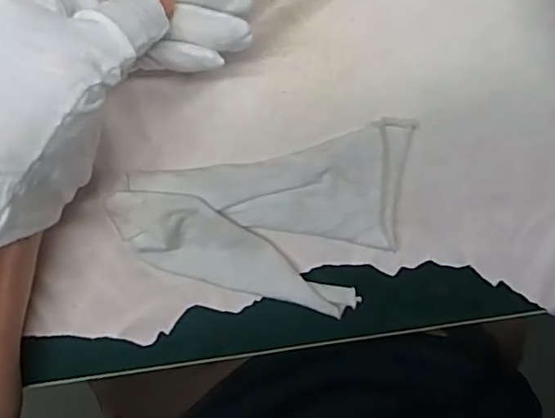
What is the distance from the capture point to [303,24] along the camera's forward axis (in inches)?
10.51

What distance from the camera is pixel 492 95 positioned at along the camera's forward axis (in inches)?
10.88

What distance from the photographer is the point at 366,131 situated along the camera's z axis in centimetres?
27.4

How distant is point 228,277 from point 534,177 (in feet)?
0.512

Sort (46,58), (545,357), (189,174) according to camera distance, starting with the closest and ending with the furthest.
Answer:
(46,58), (189,174), (545,357)

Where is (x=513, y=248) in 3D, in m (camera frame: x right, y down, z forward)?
(0.116, 0.019, 0.286)

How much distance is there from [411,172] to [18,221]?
174mm

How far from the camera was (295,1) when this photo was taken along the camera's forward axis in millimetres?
260

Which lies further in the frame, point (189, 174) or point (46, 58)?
point (189, 174)

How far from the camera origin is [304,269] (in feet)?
0.939

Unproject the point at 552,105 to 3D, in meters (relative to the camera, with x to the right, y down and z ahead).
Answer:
(0.130, -0.049, 0.275)

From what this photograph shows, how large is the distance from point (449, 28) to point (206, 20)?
117 mm

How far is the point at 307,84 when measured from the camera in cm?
27.2

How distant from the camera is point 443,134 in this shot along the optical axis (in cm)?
27.9

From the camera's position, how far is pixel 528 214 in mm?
285

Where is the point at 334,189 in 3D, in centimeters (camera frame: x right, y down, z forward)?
(2.7, -0.9, 27.7)

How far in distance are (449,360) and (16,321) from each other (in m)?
0.304

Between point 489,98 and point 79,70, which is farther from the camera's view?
point 489,98

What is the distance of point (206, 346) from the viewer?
0.293m

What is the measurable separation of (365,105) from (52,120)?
144mm

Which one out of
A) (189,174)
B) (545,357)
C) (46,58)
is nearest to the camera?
(46,58)

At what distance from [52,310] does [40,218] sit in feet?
0.270

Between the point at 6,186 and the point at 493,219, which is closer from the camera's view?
the point at 6,186
